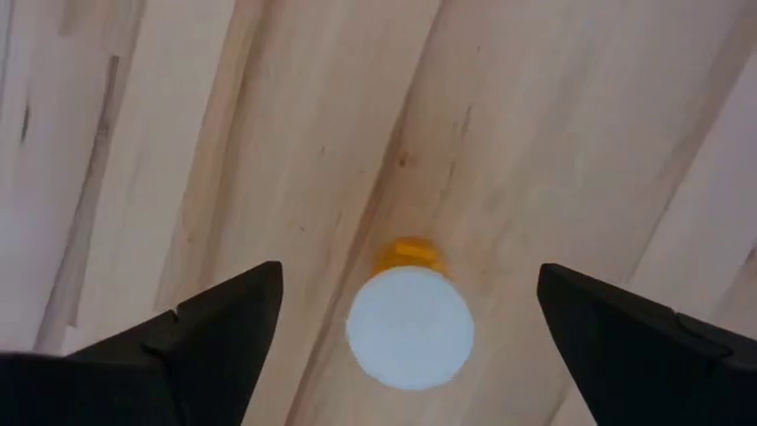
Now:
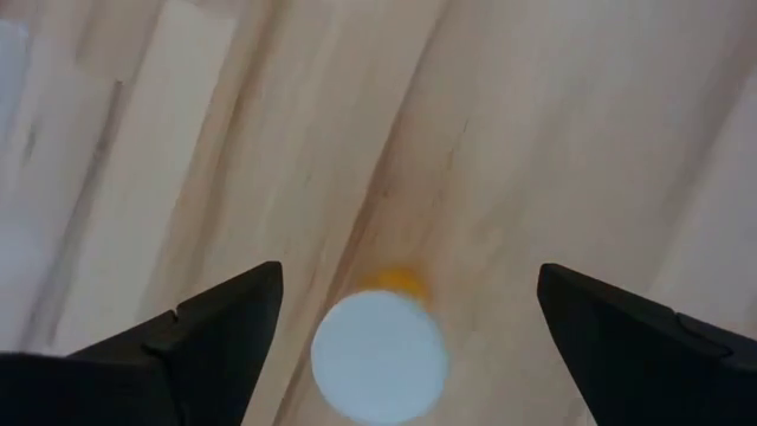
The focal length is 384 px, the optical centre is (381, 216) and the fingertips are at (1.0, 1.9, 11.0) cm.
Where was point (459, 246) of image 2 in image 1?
[473, 216]
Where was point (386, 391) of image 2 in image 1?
[417, 359]
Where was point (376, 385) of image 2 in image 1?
[408, 354]
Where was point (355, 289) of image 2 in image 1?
[373, 259]
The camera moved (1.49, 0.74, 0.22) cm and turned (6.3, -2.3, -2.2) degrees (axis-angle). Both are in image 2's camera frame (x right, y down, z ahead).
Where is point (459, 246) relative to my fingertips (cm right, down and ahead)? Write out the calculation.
In image 1: (473, 216)
Lens distortion: small
Without the rotation = (473, 216) rotated by (-6.3, 2.3, 2.2) degrees = (489, 263)
Disparity in x = 489 − 459 = 30 px
Pixels from centre = 489 − 381 = 108 px
Depth = (focal length × move right − pixels from centre × move ahead) ÷ disparity = (384 × 1.49 − 108 × 0.22) ÷ 30 = (572.16 − 23.76) ÷ 30 = 548.4 ÷ 30 = 18.3 cm
Right of the camera = (x − centre x) × depth ÷ focal length = (459 − 381) × 18.3 ÷ 384 = 3.7 cm
Down from the camera = (y − centre y) × depth ÷ focal length = (246 − 216) × 18.3 ÷ 384 = 1.4 cm
From the fingertips = (right, down, depth) − fingertips = (3.7, 1.4, 18.3) − (1.0, 1.9, 11.0) = (2.7, -0.5, 7.3) cm
Is that point where the fingertips would close? no
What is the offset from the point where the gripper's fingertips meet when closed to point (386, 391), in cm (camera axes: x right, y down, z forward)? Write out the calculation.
In image 1: (417, 359)
Lens distortion: small
Without the rotation = (417, 359) rotated by (-6.3, 2.3, 2.2) degrees = (428, 412)
Disparity in x = 428 − 386 = 42 px
Pixels from centre = 428 − 381 = 47 px
Depth = (focal length × move right − pixels from centre × move ahead) ÷ disparity = (384 × 1.49 − 47 × 0.22) ÷ 42 = (572.16 − 10.34) ÷ 42 = 561.82 ÷ 42 = 13.4 cm
Right of the camera = (x − centre x) × depth ÷ focal length = (386 − 381) × 13.4 ÷ 384 = 0.2 cm
Down from the camera = (y − centre y) × depth ÷ focal length = (391 − 216) × 13.4 ÷ 384 = 6.1 cm
From the fingertips = (right, down, depth) − fingertips = (0.2, 6.1, 13.4) − (1.0, 1.9, 11.0) = (-0.8, 4.2, 2.4) cm
Is that point where the fingertips would close? no
